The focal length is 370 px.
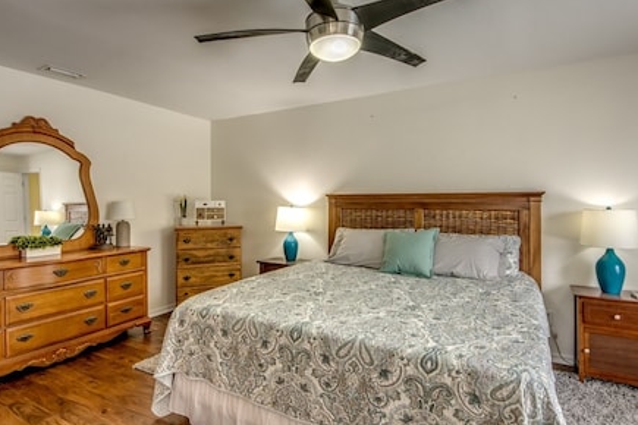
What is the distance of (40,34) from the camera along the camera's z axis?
2524 mm

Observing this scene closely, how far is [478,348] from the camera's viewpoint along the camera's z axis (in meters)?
1.56

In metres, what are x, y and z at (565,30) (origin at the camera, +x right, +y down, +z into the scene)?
(1.64, -1.22, 2.44)

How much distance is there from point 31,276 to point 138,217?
143cm

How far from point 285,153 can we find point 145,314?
7.67 ft

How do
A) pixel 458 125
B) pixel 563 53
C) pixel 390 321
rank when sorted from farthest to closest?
1. pixel 458 125
2. pixel 563 53
3. pixel 390 321

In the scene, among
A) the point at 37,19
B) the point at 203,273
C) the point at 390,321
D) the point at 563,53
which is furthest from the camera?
the point at 203,273

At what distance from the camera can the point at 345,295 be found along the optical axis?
2.43 metres

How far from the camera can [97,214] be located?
387 cm

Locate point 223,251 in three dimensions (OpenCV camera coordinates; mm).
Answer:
(-1136, 460, 4509)

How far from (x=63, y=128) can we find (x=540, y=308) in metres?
4.26

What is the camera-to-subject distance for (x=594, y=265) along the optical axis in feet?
9.82

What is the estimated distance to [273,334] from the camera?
191cm

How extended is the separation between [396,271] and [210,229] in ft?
7.72

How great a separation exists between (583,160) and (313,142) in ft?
8.59

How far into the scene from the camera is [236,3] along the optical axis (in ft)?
6.91

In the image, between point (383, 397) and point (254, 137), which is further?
point (254, 137)

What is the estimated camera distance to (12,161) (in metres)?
3.24

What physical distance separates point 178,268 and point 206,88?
79.6 inches

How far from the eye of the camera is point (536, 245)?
313 centimetres

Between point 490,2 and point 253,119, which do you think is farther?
point 253,119

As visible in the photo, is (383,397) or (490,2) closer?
(383,397)

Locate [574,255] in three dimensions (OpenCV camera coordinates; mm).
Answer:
(2106, 353, 3068)
